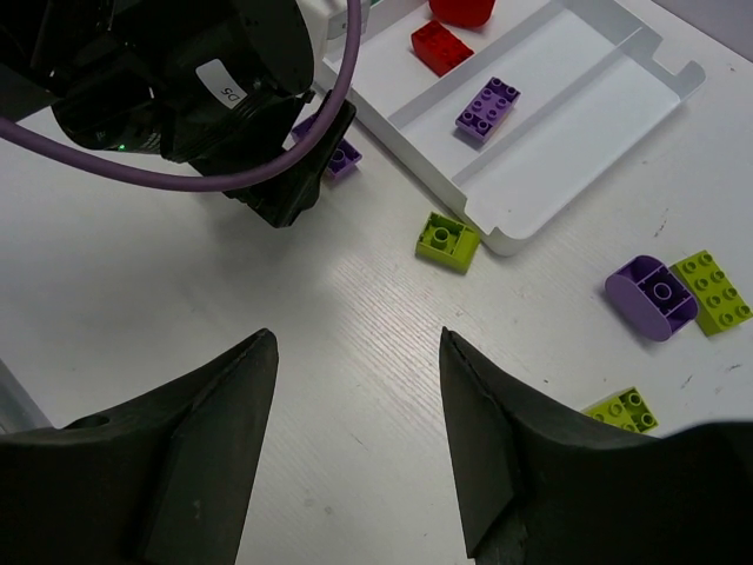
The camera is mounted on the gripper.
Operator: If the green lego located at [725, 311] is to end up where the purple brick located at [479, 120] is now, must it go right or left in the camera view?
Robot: left
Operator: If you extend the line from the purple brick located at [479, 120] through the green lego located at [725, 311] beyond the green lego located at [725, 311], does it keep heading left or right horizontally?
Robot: right
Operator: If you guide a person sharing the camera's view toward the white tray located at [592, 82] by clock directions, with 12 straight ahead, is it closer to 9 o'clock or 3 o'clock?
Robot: 3 o'clock
